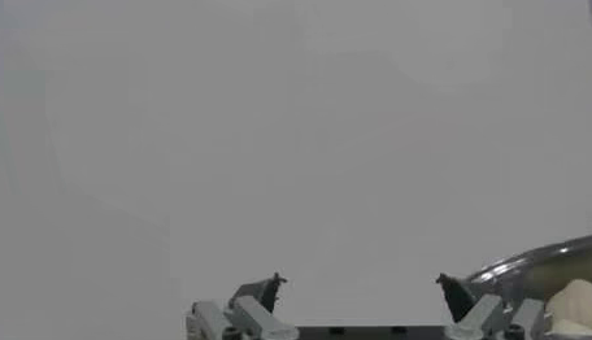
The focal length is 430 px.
From the camera, how far is pixel (146, 292)?
(1) 128.9 cm (2) 68.7 cm
(2) 68.7 cm
From the camera, how far is pixel (229, 4)?
(1) 32.5 cm (2) 15.3 cm (3) 68.8 cm (4) 145.7 cm
(3) 68.8 cm
From the camera, how far is pixel (242, 227)?
(1) 68.0 cm (2) 103.8 cm
(1) 68.0 cm
From the camera, how far is pixel (374, 212)?
(1) 66.9 cm (2) 109.3 cm
(1) 66.9 cm
From the camera, how far is pixel (390, 127)?
(1) 67.1 cm (2) 41.4 cm
(1) 67.1 cm
From the camera, how far is pixel (369, 117)?
(1) 38.8 cm (2) 67.3 cm (3) 22.4 cm (4) 12.9 cm
(2) 67.3 cm
Depth estimate for pixel (488, 5), please.
(1) 66.7 cm (2) 130.9 cm
(1) 66.7 cm
